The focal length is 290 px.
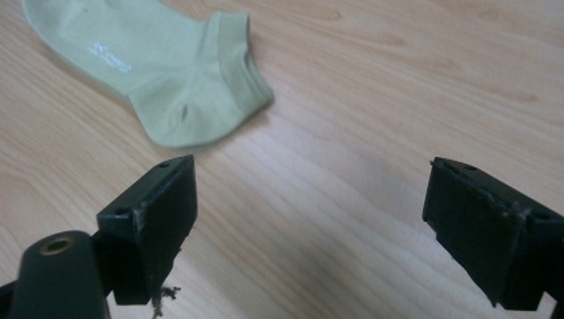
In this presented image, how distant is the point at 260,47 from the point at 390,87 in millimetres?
92

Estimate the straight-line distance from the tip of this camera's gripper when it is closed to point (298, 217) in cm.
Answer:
4.2

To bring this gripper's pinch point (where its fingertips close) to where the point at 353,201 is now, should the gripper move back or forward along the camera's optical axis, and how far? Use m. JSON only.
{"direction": "forward", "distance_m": 0.038}

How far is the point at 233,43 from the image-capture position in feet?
0.59

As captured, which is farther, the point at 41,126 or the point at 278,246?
the point at 41,126

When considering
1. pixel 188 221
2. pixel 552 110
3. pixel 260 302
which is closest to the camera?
pixel 188 221

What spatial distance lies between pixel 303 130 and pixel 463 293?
111 millimetres

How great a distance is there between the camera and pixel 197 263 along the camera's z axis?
0.14 meters

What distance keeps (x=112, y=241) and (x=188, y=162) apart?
1.33 inches

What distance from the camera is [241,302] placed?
0.13 metres

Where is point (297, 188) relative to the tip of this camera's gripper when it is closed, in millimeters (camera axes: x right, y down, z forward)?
(0, 9, 42)

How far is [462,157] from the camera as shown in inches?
6.26

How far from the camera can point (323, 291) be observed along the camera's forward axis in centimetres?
13.2

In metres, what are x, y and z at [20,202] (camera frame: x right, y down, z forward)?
(-0.141, 0.024, 0.156)

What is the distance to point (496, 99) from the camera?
176mm

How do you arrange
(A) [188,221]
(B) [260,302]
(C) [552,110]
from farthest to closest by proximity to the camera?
(C) [552,110]
(B) [260,302]
(A) [188,221]

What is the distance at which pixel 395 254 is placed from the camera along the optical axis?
0.452ft

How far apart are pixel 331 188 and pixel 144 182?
100 millimetres

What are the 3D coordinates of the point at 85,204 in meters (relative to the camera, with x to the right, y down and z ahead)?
(-0.105, 0.024, 0.154)

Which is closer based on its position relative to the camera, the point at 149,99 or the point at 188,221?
the point at 188,221

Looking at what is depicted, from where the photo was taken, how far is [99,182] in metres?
0.16

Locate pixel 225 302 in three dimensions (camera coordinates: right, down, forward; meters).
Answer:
(-0.026, 0.065, 0.131)

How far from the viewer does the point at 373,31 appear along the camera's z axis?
20.5 cm

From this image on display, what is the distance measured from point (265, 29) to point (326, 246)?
15.6cm

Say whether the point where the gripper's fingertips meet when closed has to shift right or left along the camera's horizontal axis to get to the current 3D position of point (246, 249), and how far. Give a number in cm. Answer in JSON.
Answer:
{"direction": "left", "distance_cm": 2.6}

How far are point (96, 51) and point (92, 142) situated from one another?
0.252ft

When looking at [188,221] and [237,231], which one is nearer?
[188,221]
